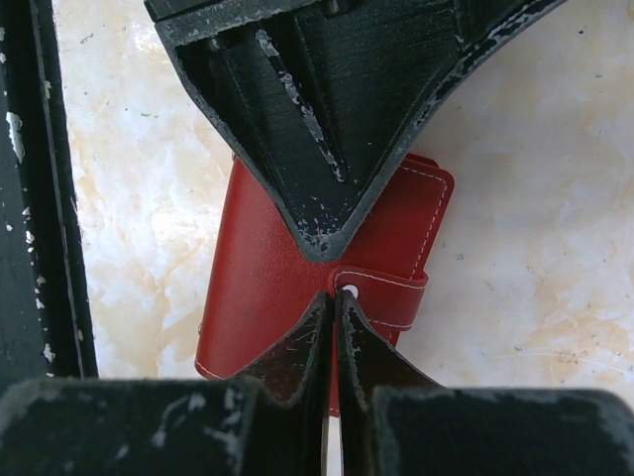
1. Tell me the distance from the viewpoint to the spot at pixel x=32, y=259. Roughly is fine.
7in
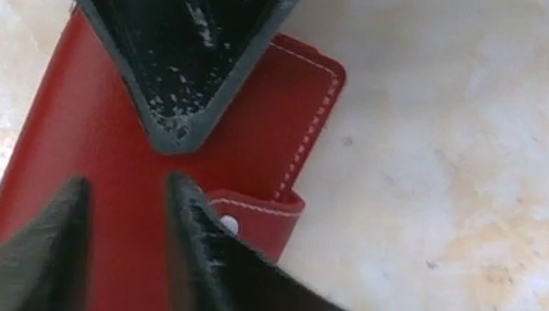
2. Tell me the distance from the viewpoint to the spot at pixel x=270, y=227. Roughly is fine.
7in
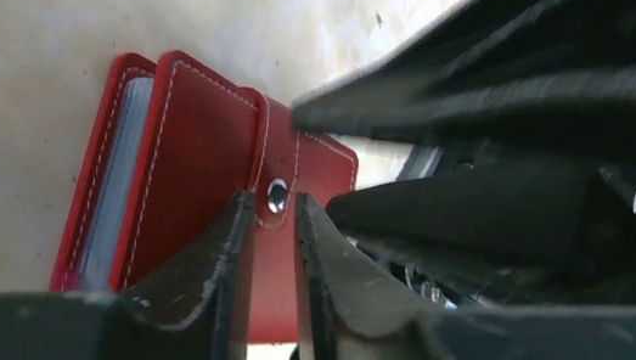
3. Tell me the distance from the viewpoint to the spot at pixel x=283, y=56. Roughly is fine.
8in
